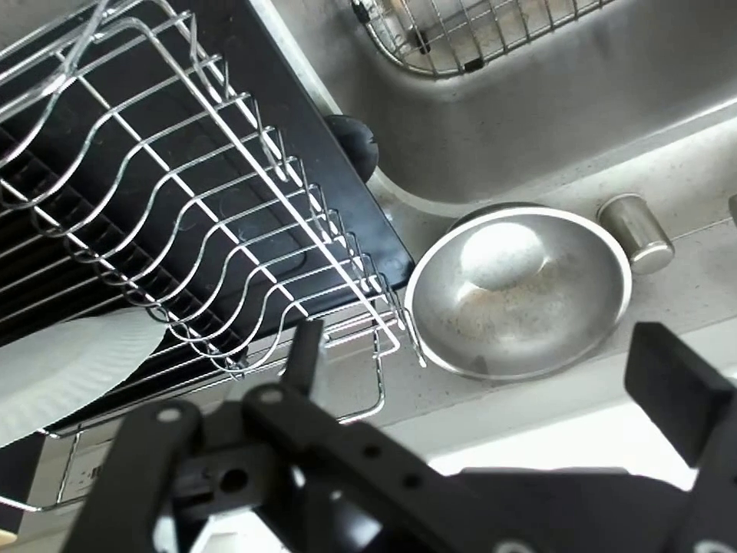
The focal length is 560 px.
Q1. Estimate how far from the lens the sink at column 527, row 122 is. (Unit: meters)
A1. 0.584

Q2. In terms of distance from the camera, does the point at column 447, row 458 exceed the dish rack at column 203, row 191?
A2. yes

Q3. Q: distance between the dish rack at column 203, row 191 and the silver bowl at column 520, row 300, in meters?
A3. 0.330

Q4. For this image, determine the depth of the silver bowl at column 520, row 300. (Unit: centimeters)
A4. 57.6

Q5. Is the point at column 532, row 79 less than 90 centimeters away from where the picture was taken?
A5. yes

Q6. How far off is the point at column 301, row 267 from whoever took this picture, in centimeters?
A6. 48.6

